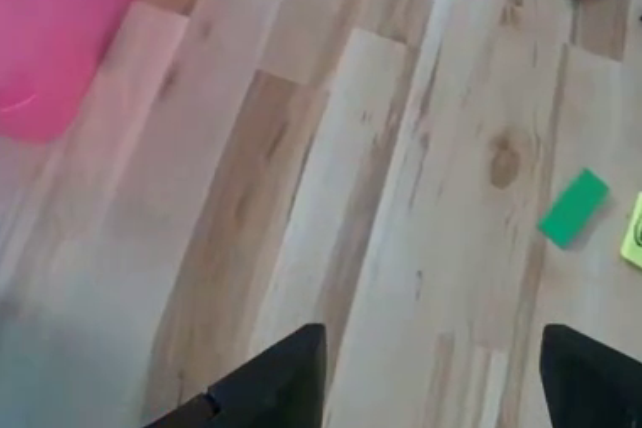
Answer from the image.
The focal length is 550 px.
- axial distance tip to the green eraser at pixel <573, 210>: 0.219m.
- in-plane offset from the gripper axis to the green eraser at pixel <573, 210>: Right 0.096m, then down 0.030m.
